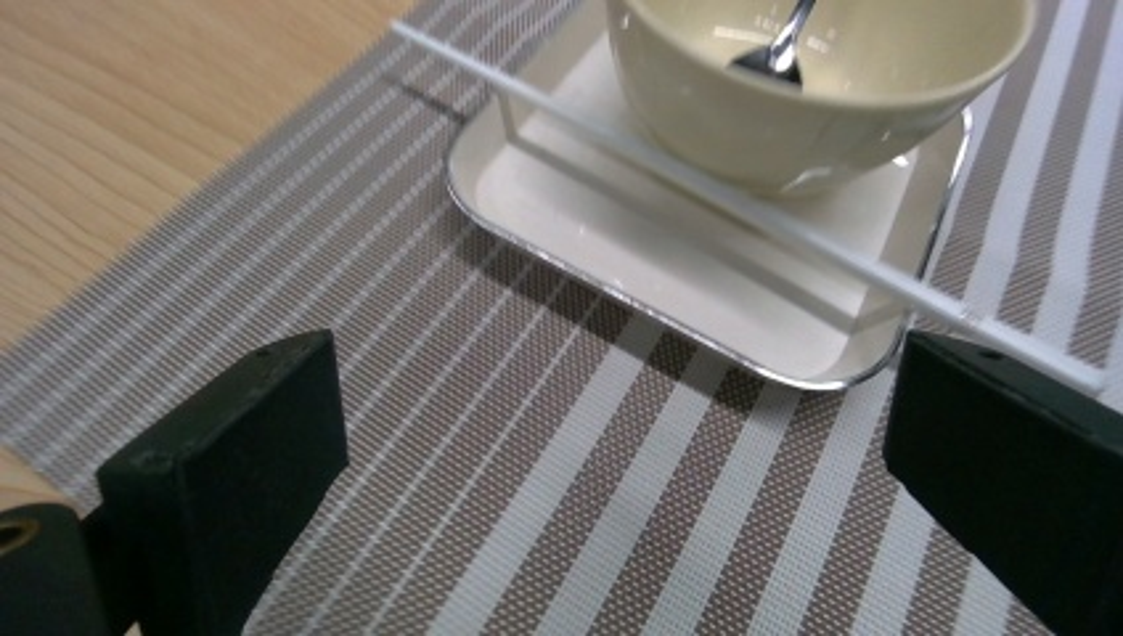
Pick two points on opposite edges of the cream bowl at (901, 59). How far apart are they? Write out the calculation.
True size ≈ 9.2 cm
Edges: (626, 98), (976, 98)
Apparent size = 976 − 626 = 350 px
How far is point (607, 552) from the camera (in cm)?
15.2
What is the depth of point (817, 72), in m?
0.218
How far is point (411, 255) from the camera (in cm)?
19.2
